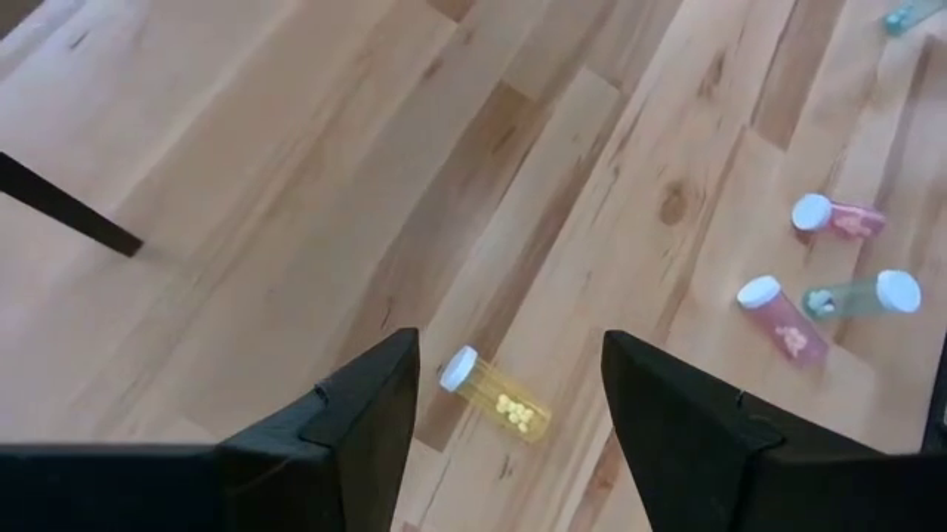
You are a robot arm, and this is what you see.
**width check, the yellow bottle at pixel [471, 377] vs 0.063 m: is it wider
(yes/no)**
No.

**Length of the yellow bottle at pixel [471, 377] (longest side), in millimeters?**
71 mm.

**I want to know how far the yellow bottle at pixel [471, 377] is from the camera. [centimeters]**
28.5 cm.

